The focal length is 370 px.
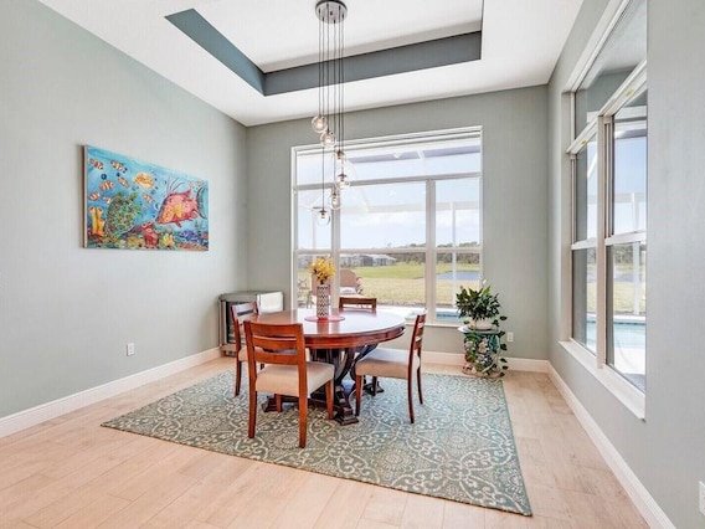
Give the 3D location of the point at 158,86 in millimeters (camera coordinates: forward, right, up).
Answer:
(3853, -1989, 1823)

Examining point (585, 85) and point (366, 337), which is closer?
point (366, 337)

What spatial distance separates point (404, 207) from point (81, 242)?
3.36m

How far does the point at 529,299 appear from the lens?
4.14 m

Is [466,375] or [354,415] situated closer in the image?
[354,415]

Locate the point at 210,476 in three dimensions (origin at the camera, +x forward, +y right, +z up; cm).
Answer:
(212, -80, -120)

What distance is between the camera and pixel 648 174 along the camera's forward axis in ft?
6.01

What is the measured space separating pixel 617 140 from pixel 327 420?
9.11ft

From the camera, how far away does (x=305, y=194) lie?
522cm

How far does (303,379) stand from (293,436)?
1.56ft

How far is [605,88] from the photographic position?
2.61 meters

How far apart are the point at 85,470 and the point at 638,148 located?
3667mm

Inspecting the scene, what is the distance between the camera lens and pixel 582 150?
3.17 meters

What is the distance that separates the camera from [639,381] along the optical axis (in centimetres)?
204

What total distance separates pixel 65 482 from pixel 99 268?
5.94 feet

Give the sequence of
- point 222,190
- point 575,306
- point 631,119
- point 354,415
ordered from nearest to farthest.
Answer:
point 631,119 → point 354,415 → point 575,306 → point 222,190

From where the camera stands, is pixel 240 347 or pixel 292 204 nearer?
pixel 240 347

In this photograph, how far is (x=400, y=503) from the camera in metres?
1.86

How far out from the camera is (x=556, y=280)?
3.63 meters

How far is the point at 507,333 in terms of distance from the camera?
4.19 metres

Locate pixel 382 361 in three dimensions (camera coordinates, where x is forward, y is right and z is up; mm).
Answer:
(2871, 234, -749)

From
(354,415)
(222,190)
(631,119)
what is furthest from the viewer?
(222,190)

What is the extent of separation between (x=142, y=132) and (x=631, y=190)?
13.4ft
